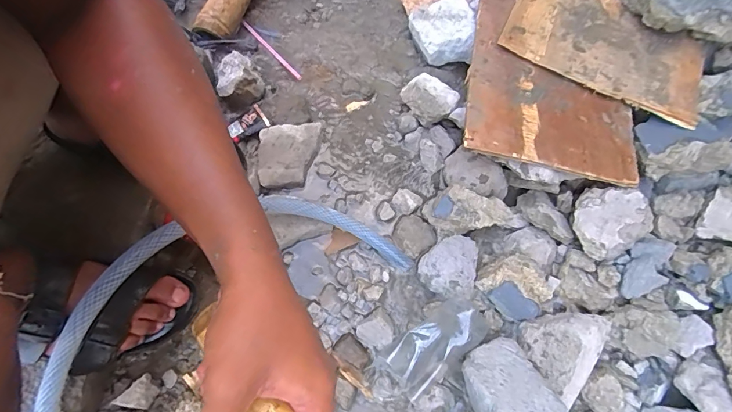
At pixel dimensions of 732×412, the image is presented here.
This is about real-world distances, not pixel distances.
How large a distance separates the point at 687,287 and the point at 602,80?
0.311 metres

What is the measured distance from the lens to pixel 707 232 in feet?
1.843

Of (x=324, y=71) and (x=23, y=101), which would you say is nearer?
(x=23, y=101)

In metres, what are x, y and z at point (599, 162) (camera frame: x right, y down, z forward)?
(0.311, -0.057, 0.520)

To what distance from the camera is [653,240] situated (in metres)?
0.536

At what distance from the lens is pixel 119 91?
0.236m

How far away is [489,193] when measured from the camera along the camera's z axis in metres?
0.566

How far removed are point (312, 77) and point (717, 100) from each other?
621 mm

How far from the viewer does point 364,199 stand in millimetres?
564

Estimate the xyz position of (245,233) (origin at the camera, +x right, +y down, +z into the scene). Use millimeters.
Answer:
(-74, 17, 231)

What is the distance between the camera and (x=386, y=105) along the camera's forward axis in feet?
2.110

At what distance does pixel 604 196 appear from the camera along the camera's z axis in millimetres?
526

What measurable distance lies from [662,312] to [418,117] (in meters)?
0.418

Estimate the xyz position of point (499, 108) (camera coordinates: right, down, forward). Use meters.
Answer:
(0.183, -0.134, 0.533)

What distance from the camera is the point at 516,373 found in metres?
0.446

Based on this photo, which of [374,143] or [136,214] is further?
[374,143]

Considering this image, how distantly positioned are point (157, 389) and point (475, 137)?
490mm

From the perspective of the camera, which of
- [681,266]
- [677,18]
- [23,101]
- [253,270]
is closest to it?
[253,270]

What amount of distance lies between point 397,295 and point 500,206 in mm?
191

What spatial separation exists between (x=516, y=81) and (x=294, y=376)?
0.515m

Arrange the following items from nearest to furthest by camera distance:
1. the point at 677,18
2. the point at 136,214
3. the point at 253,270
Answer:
1. the point at 253,270
2. the point at 136,214
3. the point at 677,18

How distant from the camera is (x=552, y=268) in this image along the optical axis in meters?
0.537

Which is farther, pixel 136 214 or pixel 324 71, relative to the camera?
pixel 324 71
